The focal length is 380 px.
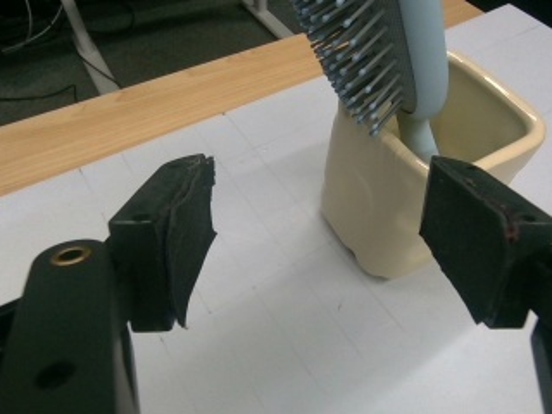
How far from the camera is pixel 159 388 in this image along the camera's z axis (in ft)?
0.665

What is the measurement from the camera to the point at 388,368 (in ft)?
0.687

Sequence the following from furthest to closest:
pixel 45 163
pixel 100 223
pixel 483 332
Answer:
pixel 45 163 → pixel 100 223 → pixel 483 332

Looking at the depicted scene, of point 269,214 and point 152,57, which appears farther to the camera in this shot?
point 152,57

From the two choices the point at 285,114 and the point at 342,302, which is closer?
the point at 342,302

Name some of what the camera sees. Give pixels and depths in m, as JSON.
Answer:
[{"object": "cream square ceramic cup", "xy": [380, 202], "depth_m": 0.185}, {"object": "pale blue plastic hairbrush", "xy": [402, 52], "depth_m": 0.126}]

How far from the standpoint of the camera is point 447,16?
1.487 feet

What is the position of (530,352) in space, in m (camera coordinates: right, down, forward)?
(0.153, 0.088, 0.214)

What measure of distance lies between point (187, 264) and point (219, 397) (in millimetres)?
142

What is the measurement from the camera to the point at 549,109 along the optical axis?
0.343 m

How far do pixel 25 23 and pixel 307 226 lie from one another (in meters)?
1.732

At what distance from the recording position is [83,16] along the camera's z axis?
1625 millimetres

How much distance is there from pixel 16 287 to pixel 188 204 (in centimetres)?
20.3

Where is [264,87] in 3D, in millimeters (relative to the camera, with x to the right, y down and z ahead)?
(-11, -120, 376)

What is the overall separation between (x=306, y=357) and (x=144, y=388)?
8.9 cm

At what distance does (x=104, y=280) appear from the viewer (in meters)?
0.068

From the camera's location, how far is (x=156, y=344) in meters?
0.216

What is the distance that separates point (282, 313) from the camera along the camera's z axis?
227 millimetres
